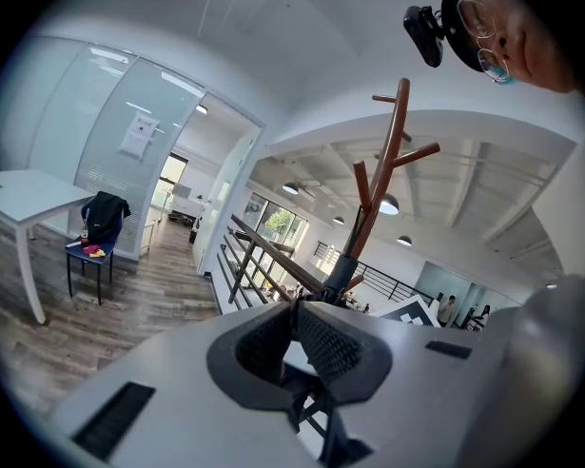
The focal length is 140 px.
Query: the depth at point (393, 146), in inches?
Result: 8.9in
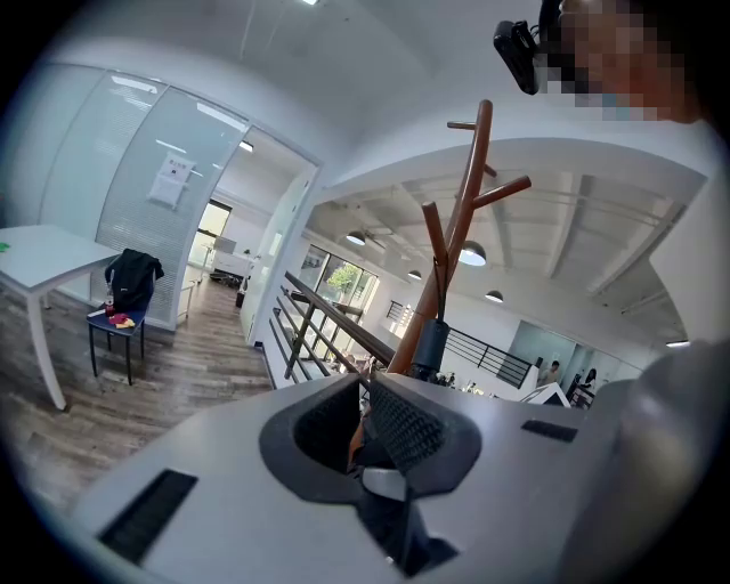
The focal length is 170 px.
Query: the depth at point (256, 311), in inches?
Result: 75.0in
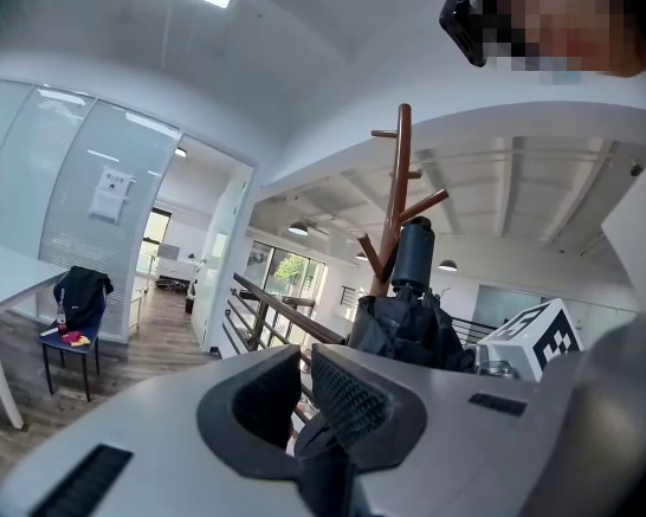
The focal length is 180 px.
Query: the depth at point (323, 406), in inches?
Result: 3.4in
